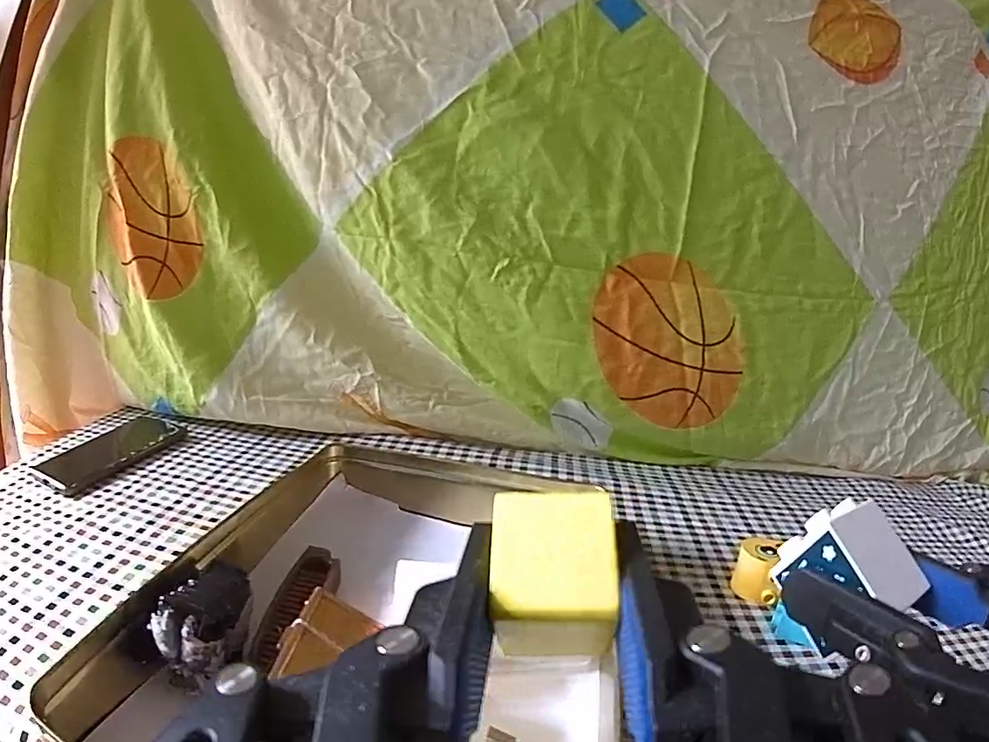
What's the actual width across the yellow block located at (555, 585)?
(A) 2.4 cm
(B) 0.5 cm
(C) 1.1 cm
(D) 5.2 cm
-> (A)
